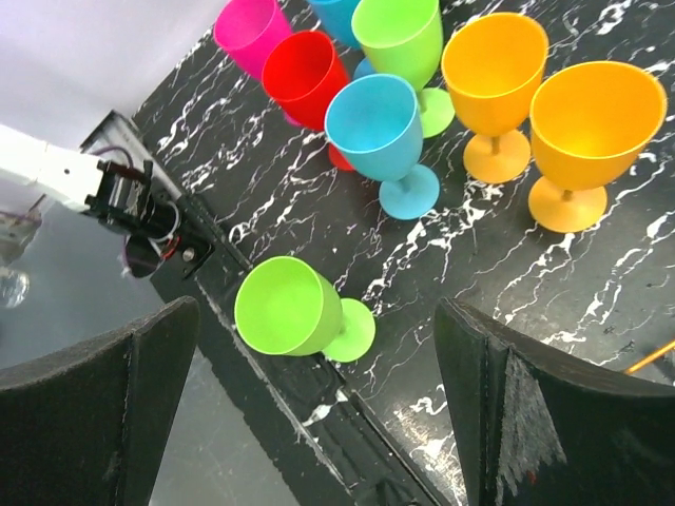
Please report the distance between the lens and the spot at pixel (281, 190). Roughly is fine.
59 cm
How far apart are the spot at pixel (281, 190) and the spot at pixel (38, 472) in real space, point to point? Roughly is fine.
54 cm
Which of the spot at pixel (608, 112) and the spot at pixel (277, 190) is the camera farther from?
The spot at pixel (277, 190)
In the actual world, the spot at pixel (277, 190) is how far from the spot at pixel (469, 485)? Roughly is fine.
52 cm
